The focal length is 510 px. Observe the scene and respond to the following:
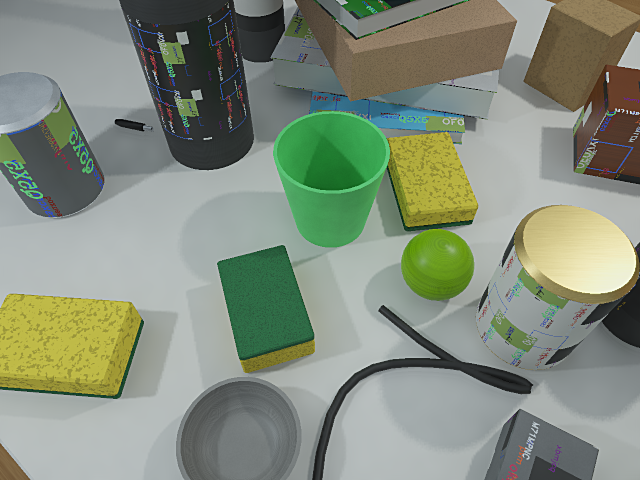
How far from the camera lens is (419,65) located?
18.72 inches

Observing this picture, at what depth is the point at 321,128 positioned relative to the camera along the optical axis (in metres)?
0.43

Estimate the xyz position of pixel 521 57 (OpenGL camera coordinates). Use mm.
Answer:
(242, 219, -608)

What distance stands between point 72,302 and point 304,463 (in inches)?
8.14

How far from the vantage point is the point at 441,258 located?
1.226 feet

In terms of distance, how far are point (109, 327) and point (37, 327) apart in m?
0.05

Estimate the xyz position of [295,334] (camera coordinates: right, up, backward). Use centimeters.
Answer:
(-1.8, -6.8, -36.5)

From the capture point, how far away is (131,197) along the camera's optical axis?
48.3cm

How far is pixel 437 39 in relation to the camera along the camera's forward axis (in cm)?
45.8

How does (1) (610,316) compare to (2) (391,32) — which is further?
(2) (391,32)

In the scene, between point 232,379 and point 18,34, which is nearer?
point 232,379

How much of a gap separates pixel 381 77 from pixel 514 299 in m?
0.25

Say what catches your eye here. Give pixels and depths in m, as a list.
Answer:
- sponge [430,182]: 0.455 m
- bowl [239,433]: 0.350 m

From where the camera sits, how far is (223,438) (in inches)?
13.71

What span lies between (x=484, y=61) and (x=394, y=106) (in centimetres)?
9.7

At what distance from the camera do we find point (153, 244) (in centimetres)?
45.0

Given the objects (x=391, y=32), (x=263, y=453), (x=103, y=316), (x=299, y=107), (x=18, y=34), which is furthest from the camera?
(x=18, y=34)

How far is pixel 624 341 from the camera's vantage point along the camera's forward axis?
15.15 inches
